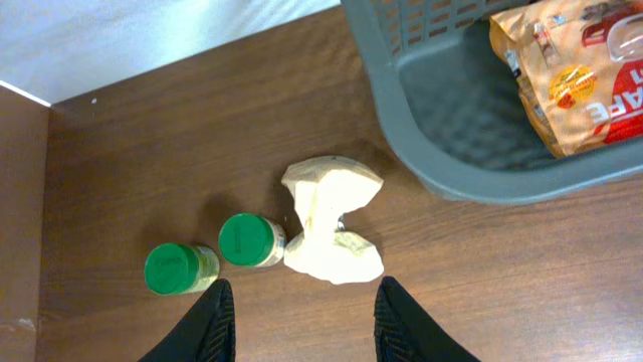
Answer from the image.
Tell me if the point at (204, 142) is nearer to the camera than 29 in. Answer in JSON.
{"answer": true}
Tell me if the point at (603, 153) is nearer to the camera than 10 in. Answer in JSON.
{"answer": true}
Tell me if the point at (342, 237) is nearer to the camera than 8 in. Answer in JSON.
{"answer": false}
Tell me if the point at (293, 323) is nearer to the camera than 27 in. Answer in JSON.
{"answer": true}
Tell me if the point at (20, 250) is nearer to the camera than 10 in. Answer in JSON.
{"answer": false}
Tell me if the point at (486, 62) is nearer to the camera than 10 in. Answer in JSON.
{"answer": false}
